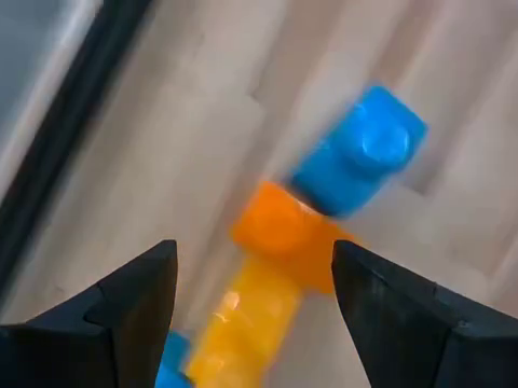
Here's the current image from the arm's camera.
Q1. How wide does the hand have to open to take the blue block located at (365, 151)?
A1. 3.1 cm

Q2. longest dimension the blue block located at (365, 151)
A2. 5.8 cm

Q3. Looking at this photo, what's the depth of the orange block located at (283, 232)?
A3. 15.3 cm

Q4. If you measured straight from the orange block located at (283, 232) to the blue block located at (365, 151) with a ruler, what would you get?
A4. 4.8 cm

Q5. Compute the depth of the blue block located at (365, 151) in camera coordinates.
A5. 14.2 cm

